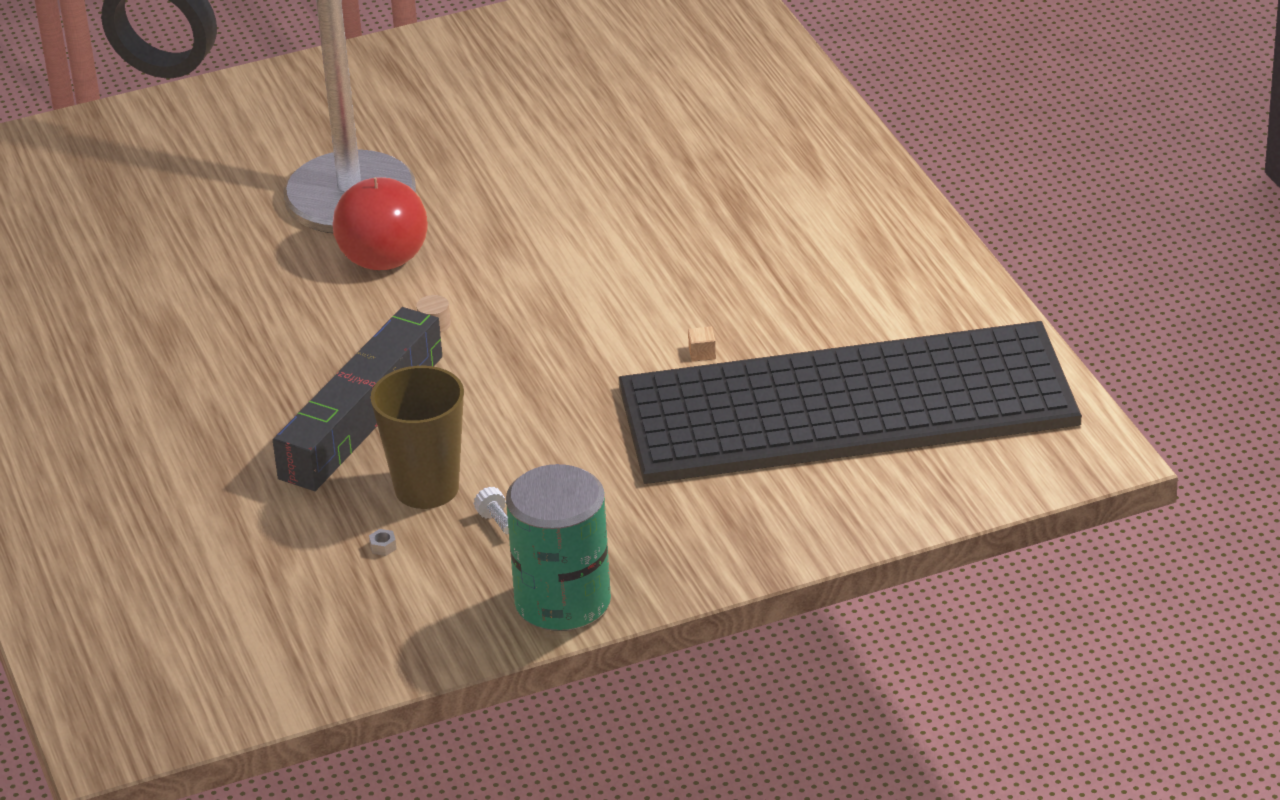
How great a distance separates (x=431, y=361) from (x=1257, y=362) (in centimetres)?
138.2

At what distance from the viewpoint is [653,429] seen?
288.3 centimetres

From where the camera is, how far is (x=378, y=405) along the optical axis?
9.239ft

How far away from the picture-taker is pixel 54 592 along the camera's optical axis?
2.78 meters

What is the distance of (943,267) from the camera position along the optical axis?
10.072ft

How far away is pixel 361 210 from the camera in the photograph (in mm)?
3055

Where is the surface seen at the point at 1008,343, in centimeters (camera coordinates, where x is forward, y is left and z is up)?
(295.3, -30.4, 4.7)

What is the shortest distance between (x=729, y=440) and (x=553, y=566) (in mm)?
253

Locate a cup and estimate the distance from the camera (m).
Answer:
[421, 433], 2.784 m

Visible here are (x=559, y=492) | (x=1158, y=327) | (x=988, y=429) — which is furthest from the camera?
(x=1158, y=327)

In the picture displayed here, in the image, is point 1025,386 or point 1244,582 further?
point 1244,582

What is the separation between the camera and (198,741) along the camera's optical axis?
2.64m

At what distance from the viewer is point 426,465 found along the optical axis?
2809mm

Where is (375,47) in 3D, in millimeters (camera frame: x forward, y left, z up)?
(3387, 250, 334)

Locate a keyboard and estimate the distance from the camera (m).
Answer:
(846, 401), 2.901 m

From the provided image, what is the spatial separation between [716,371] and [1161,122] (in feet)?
5.40

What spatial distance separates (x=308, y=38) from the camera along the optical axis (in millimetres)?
4683

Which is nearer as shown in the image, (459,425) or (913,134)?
(459,425)

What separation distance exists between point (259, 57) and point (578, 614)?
6.839 ft
